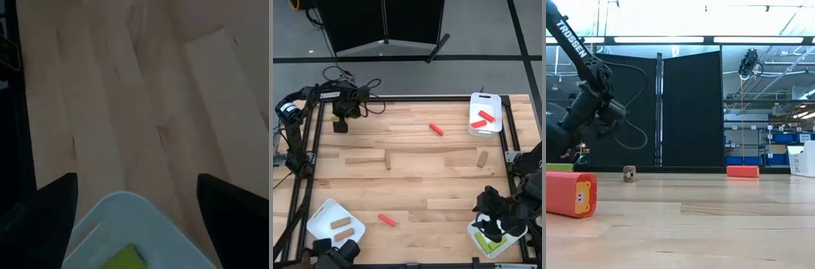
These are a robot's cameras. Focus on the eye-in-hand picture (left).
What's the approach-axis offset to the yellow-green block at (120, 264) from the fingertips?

78 mm from the fingertips.

